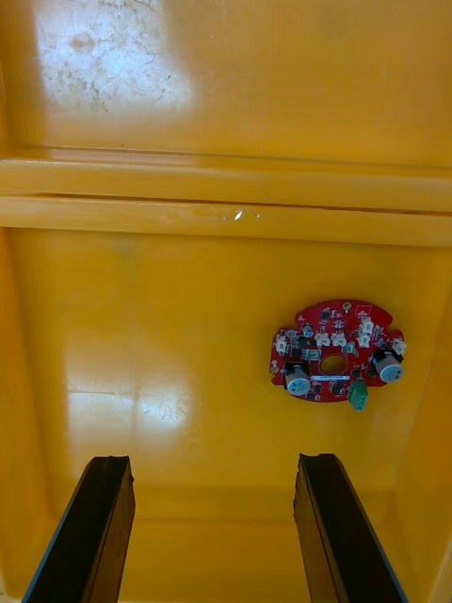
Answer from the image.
Would the spot at (292,282) be more than 40 centimeters from the camera in this shot? True or false?
Answer: false
whether the spot at (253,319) is farther from the viewer than the spot at (14,219)
True or false?
Answer: true
Estimate depth: the spot at (254,435). Use cm. Just the number.
Answer: 29.8
distance from camera to the spot at (427,77)? Use cm. Just the number.
Answer: 21.0
How far back from the lens is the spot at (318,130)? Use cm. Just the number.
Answer: 21.9
